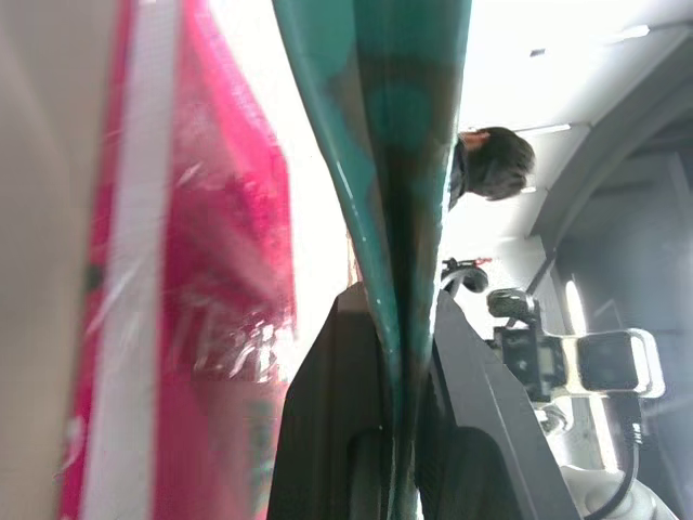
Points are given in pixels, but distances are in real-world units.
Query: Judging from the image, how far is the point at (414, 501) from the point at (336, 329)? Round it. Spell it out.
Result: three centimetres
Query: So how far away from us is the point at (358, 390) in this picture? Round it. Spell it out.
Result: six centimetres
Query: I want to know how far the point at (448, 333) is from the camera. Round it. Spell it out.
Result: seven centimetres
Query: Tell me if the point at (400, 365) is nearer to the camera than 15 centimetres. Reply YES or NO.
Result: YES
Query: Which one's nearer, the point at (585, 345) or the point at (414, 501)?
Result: the point at (414, 501)
